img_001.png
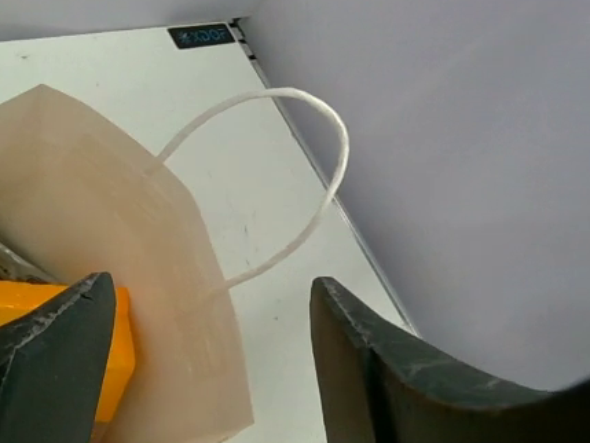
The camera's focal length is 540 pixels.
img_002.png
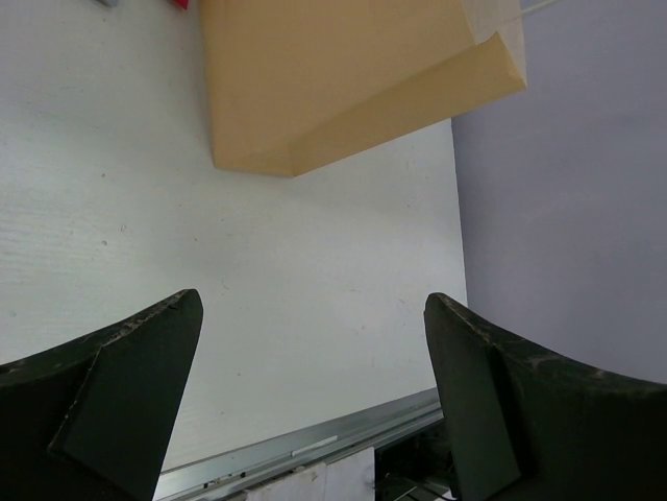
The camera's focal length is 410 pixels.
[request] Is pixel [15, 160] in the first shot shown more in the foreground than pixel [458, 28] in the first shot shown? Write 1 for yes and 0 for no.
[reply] 1
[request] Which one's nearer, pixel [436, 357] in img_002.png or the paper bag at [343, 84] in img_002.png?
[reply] pixel [436, 357] in img_002.png
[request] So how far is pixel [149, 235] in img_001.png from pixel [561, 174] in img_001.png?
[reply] 0.506 m
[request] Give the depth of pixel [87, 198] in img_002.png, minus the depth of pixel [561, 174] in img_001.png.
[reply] -0.310 m
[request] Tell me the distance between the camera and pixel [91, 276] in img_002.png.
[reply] 0.318 m
